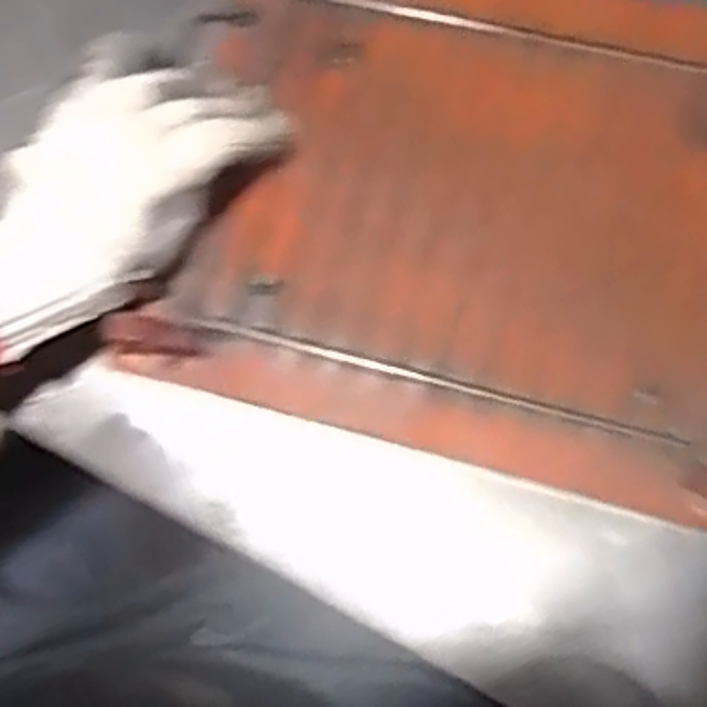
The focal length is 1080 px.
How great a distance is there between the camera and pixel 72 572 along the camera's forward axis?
596 mm

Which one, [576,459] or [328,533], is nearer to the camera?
[576,459]

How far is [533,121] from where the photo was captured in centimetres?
50.7

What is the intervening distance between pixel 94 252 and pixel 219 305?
6.6 cm

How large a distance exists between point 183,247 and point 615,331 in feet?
0.666

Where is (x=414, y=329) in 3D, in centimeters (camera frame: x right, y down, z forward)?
(2.8, -1.1, 49.3)

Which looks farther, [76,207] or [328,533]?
[328,533]

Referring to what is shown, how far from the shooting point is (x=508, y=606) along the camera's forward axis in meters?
0.497

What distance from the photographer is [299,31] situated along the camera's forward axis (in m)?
0.536

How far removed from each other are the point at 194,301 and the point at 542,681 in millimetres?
232

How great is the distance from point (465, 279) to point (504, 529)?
0.116 meters

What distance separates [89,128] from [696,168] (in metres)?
0.278

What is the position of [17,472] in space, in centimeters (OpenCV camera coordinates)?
(-19.8, 7.0, 64.3)

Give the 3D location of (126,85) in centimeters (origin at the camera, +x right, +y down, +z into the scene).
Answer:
(-10.5, -12.4, 49.6)

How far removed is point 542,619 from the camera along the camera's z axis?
1.607 feet

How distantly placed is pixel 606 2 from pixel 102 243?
27.0 centimetres

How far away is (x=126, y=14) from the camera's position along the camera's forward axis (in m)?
0.575

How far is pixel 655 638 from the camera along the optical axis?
47.1 cm

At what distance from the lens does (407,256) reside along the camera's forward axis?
1.643 ft

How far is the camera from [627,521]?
47.6 cm
